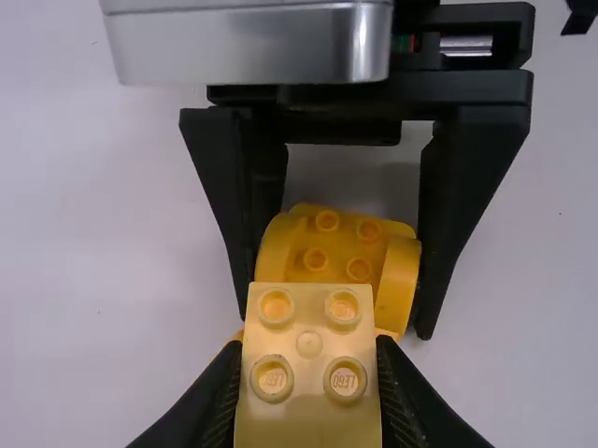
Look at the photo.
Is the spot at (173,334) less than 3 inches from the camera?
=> no
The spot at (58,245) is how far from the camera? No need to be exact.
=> The spot at (58,245) sits about 7 inches away.
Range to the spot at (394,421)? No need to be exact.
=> The spot at (394,421) sits about 3 inches away.
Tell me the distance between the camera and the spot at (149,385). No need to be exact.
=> 6 inches from the camera.
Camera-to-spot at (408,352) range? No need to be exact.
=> Roughly 6 inches from the viewpoint.
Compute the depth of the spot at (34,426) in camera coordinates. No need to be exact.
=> Looks like 6 inches.
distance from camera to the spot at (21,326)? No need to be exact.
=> 6 inches.
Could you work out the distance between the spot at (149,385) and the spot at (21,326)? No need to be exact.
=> They're about 3 inches apart.
